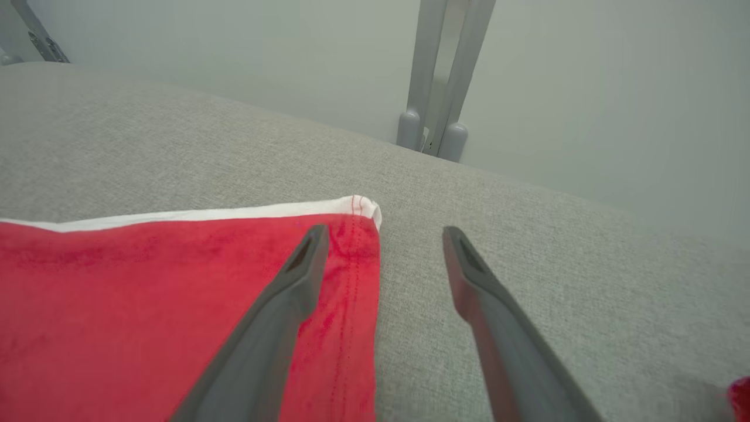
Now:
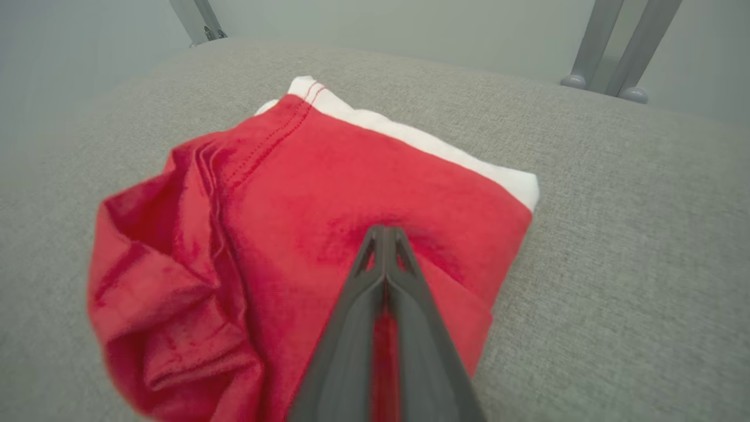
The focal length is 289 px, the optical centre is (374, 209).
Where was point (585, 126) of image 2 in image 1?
[342, 191]
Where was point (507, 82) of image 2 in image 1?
[298, 138]
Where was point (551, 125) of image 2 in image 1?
[312, 191]
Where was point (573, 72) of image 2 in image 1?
[408, 108]
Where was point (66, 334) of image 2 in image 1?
out of view
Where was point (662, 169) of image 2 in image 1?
[389, 235]
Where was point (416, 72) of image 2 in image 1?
[212, 124]
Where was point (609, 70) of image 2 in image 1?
[436, 107]
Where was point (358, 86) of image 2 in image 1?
[138, 142]
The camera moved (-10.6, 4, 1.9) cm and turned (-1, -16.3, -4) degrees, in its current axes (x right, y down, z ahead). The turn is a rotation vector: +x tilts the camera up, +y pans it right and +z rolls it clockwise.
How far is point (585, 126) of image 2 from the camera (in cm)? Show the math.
Match in image 1: (342, 191)
Lens distortion: small
Corrected for the turn = (342, 191) rotated by (1, 16.3, 4) degrees = (426, 186)
Disparity in x = 426 - 585 = -159 px
Pixels from centre = 426 - 374 = 52 px
Depth = (focal length × move right - pixels from centre × move ahead) / disparity = (289 × (-10.6) - 52 × 1.9) / (-159) = (-3063.4 - 98.8) / (-159) = -3162.2 / (-159) = 19.9 cm
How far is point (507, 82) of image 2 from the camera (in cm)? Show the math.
Match in image 1: (298, 138)
Lens distortion: small
Corrected for the turn = (298, 138) rotated by (1, 16.3, 4) degrees = (387, 133)
Disparity in x = 387 - 507 = -120 px
Pixels from centre = 387 - 374 = 13 px
Depth = (focal length × move right - pixels from centre × move ahead) / disparity = (289 × (-10.6) - 13 × 1.9) / (-120) = (-3063.4 - 24.7) / (-120) = -3088.1 / (-120) = 25.7 cm
